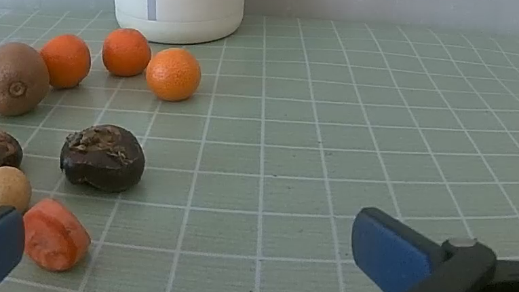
<question>Pretend the robot grabs the dark chestnut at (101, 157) and brings it to the kiwi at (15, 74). Does the gripper carry it left or right in the frame?</question>
<answer>left</answer>
<question>Is the dark chestnut too wide to fit between the fingers when they open to 2 cm?</question>
<answer>yes</answer>
<question>To reach the dark chestnut in this image, which way should the kiwi go vertically?</question>
<answer>down</answer>
